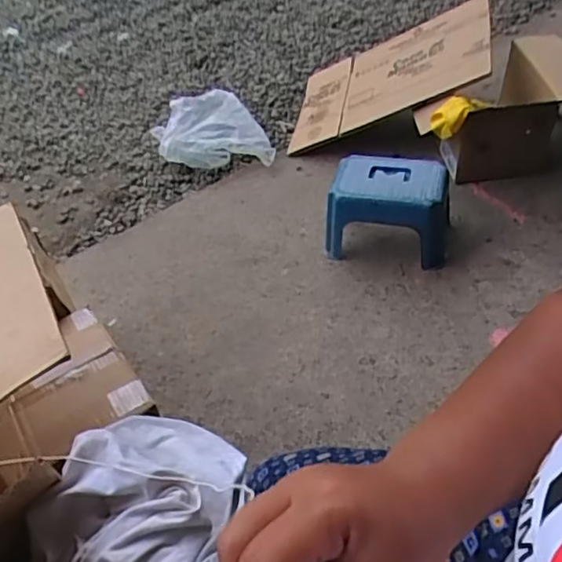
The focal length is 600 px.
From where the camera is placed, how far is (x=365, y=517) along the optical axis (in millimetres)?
241

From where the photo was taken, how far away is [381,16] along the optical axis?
2426mm

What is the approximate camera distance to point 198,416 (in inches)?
48.42

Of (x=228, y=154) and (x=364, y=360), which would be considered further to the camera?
(x=228, y=154)

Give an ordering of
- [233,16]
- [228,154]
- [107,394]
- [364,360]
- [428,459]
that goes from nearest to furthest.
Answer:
1. [428,459]
2. [107,394]
3. [364,360]
4. [228,154]
5. [233,16]

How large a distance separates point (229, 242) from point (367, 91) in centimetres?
65.7

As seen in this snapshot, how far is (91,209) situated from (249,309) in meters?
0.649

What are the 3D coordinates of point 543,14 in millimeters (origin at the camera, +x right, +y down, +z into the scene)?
(1061, -1077, 2431)

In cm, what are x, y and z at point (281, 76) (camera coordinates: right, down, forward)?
(0.1, -73.7, 216.7)

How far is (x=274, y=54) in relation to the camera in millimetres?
2264

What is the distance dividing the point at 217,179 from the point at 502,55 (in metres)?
1.063

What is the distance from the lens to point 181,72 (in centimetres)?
219.6

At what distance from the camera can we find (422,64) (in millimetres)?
1785

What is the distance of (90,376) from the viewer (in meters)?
0.951

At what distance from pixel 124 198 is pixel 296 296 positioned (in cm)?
67.2

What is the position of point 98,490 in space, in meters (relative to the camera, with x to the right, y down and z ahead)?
(-0.183, 0.210, 0.603)

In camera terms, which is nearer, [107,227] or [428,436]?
[428,436]

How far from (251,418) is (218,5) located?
2.061 m

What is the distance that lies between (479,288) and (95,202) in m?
1.113

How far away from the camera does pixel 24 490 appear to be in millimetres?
554

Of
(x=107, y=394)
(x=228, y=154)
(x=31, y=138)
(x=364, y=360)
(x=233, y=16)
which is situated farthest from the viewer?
(x=233, y=16)

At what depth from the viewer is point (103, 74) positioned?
7.451 ft
